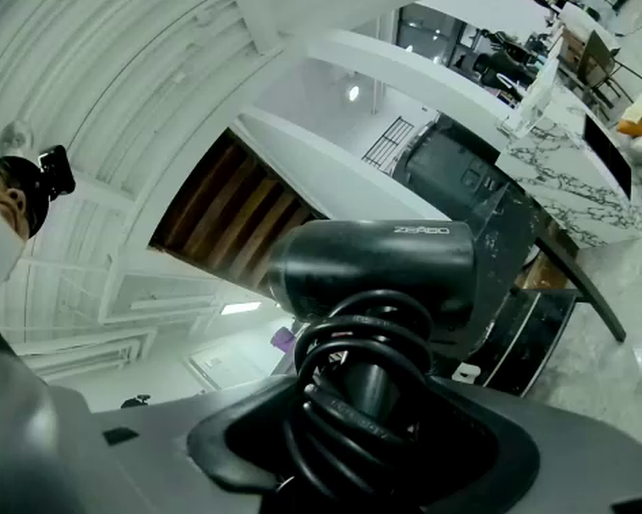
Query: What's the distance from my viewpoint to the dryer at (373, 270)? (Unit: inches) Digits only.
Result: 4.0
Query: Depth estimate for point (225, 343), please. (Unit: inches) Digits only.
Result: 130.1
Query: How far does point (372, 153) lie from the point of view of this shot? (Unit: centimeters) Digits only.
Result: 601.4
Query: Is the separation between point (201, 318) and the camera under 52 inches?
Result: no
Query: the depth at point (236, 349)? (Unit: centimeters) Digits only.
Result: 330.7
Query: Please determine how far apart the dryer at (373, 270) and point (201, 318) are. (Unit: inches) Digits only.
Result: 135.6
